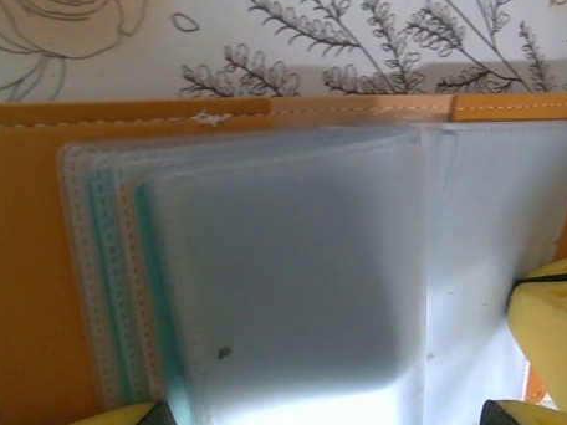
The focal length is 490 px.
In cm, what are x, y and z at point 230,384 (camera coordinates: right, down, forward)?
(-1.0, 3.4, 9.4)

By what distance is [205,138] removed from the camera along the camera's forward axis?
0.090 meters

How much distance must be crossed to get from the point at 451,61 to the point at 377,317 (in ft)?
0.211

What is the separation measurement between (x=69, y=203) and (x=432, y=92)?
83 millimetres

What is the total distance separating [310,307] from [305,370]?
14 millimetres

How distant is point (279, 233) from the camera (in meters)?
0.090

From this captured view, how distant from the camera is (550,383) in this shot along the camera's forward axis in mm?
118

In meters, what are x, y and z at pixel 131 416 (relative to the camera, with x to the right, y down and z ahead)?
(-0.026, 0.035, 0.081)

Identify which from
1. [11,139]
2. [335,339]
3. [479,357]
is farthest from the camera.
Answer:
[479,357]

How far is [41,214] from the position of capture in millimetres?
82

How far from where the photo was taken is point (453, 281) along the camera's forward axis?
121mm

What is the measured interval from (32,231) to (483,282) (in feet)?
0.349

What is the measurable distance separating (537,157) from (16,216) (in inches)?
4.65

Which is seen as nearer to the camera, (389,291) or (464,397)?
(389,291)

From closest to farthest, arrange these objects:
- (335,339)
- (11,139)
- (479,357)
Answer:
(11,139) < (335,339) < (479,357)

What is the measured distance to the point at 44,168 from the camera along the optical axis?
0.081 meters

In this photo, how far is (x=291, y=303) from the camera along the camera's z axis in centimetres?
9.5

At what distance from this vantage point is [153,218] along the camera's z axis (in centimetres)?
8.3

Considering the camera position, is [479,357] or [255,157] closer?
[255,157]

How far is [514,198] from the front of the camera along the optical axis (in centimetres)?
12.4

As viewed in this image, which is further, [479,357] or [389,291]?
[479,357]

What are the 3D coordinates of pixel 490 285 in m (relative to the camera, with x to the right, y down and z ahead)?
(0.057, 0.020, 0.129)

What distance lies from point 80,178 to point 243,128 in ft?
0.099
